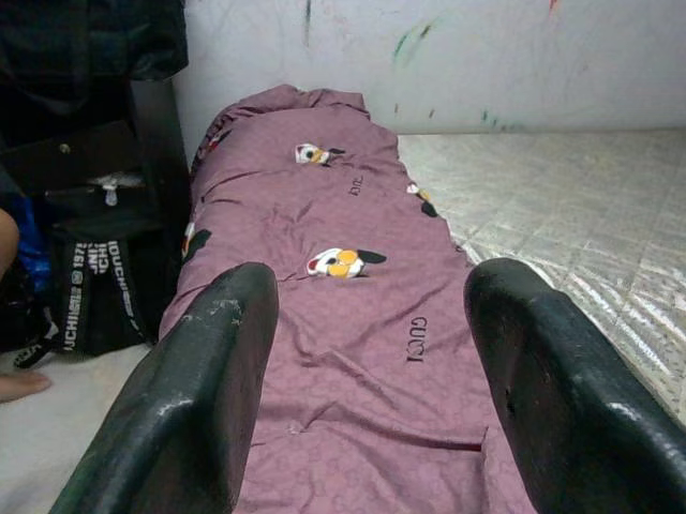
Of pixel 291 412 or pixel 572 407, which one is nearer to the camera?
pixel 572 407

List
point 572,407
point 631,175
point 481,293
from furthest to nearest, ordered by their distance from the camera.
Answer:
point 631,175 → point 481,293 → point 572,407

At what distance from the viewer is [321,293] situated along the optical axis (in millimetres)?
679

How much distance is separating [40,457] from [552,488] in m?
1.121

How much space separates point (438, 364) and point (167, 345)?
0.534 meters

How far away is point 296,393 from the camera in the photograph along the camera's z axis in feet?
1.673

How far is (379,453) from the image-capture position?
1.502ft

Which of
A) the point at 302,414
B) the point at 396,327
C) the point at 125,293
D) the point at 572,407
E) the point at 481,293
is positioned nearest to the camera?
the point at 572,407

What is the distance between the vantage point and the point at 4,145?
0.976 meters

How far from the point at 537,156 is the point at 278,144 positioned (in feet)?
2.485

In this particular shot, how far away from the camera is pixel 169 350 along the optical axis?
0.064m

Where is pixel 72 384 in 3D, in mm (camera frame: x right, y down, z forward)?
(-658, 310, 1039)

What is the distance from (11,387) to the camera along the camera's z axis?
989mm

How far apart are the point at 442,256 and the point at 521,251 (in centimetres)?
18.4

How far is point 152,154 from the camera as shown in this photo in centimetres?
104.3

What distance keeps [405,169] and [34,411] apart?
3.372 feet

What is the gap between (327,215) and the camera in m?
0.892

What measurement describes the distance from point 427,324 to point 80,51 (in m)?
0.828

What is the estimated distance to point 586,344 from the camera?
2.53 inches

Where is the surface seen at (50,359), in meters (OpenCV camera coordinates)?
(-0.752, 0.263, 1.101)

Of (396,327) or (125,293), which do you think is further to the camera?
(125,293)

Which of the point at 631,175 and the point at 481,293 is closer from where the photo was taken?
the point at 481,293

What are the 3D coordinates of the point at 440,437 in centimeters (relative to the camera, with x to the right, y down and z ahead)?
(10.0, 19.5, 46.5)
